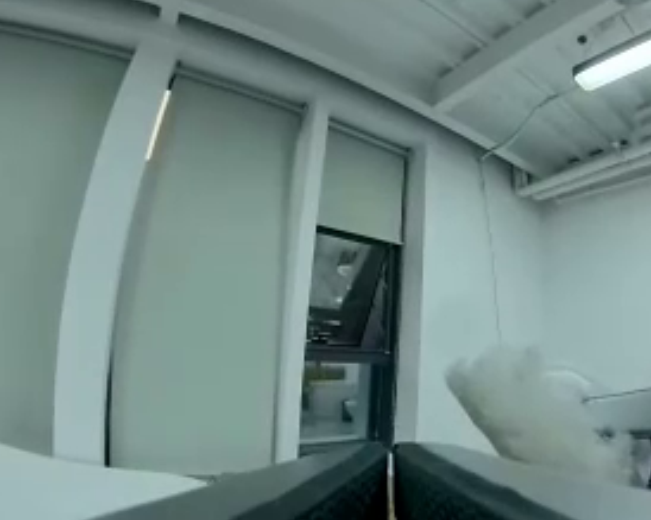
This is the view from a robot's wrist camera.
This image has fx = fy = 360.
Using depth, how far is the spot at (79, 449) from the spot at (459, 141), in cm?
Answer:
299
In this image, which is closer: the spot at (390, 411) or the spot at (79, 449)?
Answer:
spot at (79, 449)
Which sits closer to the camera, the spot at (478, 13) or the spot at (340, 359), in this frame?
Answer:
spot at (478, 13)
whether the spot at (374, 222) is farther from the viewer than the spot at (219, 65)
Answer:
Yes
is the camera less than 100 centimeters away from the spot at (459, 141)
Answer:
No
